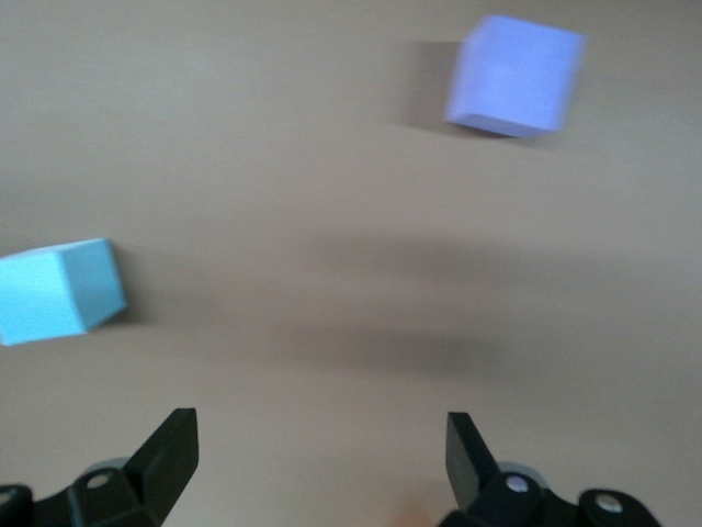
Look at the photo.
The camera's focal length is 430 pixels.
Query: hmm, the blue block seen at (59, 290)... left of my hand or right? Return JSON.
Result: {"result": "left"}
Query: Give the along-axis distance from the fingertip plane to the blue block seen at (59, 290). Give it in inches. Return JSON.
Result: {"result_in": 5.4}
